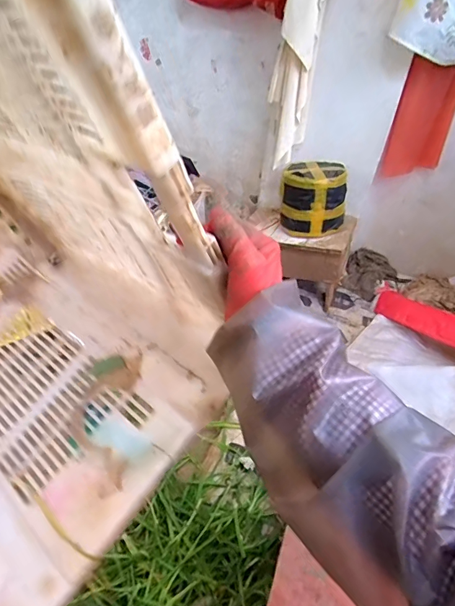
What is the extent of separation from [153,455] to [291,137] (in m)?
1.449

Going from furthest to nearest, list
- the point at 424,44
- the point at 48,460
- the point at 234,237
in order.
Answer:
the point at 424,44
the point at 48,460
the point at 234,237

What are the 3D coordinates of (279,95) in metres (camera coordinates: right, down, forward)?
(0.191, -0.758, 1.531)

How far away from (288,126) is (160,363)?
52.95 inches

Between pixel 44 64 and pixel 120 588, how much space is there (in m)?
0.881

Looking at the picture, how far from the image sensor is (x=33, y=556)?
0.440m

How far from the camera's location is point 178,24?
1819 millimetres

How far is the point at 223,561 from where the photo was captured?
2.819 ft

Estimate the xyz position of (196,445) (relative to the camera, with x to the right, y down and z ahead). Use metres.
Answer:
(-0.082, 0.378, 1.118)

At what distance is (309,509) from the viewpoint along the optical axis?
1.127 feet

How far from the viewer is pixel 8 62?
298 millimetres

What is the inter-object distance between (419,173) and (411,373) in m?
0.935

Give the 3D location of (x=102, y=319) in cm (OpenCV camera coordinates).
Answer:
(-17.2, 2.3, 58.0)

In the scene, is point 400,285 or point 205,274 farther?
point 400,285

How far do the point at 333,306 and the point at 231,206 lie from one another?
597mm

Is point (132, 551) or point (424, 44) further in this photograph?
point (424, 44)

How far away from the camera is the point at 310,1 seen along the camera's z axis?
135.7cm

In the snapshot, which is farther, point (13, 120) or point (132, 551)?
point (132, 551)

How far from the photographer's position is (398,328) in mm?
1642

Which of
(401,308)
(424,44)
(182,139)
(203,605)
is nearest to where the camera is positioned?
(203,605)

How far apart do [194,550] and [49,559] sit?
1.643 feet

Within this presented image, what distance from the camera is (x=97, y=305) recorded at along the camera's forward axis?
600 mm

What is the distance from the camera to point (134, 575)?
0.827 metres
